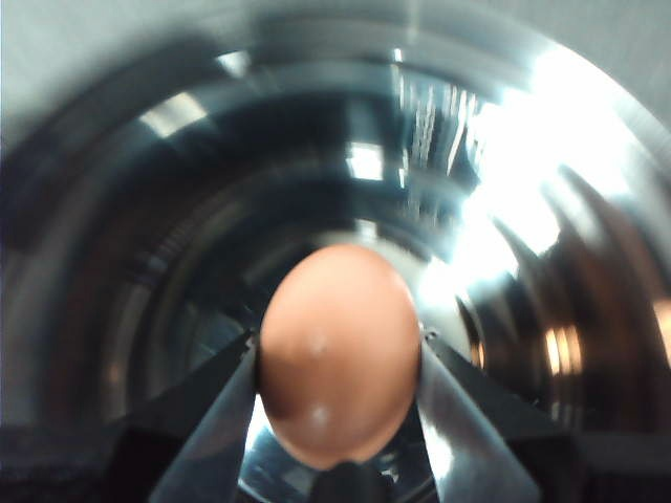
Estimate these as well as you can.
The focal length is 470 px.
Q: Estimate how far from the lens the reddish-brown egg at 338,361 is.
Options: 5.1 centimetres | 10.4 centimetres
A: 10.4 centimetres
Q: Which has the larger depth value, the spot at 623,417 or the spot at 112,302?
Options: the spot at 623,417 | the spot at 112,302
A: the spot at 112,302
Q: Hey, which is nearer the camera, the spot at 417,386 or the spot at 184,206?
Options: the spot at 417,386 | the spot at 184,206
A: the spot at 417,386
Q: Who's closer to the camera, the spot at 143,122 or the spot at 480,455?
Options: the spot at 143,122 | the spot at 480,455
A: the spot at 480,455
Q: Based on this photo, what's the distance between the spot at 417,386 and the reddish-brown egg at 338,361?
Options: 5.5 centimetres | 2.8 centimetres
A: 2.8 centimetres
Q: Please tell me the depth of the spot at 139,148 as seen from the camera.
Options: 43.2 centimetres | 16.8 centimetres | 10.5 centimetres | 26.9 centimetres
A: 16.8 centimetres
